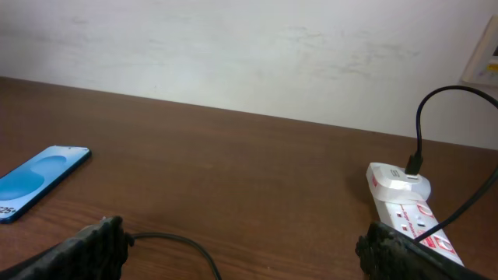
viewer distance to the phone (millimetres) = 346
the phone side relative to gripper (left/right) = left
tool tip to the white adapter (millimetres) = 311
